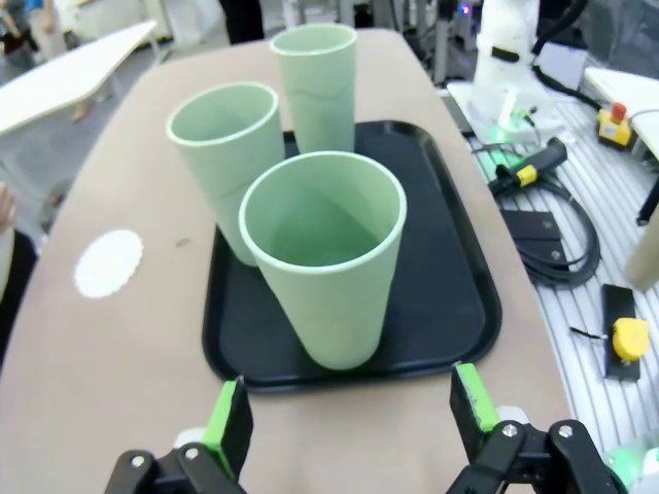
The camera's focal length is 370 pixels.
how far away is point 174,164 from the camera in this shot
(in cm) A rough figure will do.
49 cm
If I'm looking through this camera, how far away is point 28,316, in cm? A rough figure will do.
35 cm
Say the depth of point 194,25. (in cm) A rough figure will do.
302 cm
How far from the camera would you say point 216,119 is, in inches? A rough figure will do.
12 in
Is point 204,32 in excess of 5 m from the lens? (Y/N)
N
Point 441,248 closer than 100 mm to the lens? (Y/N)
N
